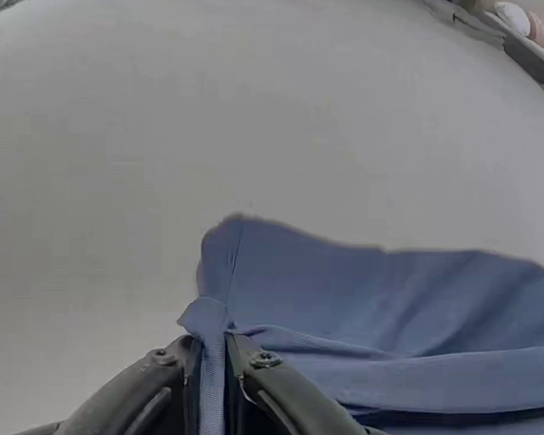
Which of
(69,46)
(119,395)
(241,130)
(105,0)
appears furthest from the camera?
(105,0)

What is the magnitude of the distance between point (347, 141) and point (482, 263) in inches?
6.51

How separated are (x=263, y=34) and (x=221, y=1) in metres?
0.183

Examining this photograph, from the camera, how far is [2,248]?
169mm

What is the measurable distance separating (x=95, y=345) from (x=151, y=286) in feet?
0.158

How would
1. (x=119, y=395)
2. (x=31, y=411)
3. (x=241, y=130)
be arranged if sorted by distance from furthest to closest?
(x=241, y=130) → (x=31, y=411) → (x=119, y=395)

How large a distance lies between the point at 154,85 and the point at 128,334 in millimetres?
259

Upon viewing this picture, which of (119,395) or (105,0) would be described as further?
(105,0)

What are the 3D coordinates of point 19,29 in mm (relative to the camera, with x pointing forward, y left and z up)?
(372, 402, 309)

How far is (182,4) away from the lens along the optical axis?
1.642 feet

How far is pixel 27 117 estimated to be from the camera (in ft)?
0.817

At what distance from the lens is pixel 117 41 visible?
371mm

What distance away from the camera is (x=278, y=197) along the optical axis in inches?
9.73

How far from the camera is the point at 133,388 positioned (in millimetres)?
72

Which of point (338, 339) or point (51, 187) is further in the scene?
point (51, 187)

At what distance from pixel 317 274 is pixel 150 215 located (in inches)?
4.57

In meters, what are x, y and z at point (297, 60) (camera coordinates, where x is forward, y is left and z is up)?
(0.411, -0.039, 0.207)

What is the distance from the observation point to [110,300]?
0.171m

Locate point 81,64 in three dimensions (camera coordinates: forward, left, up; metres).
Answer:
(0.322, 0.223, 0.185)

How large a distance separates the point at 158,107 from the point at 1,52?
11.83 inches

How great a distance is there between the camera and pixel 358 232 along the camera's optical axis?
9.49 inches

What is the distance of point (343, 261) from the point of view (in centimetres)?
20.9

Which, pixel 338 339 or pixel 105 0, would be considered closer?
pixel 338 339
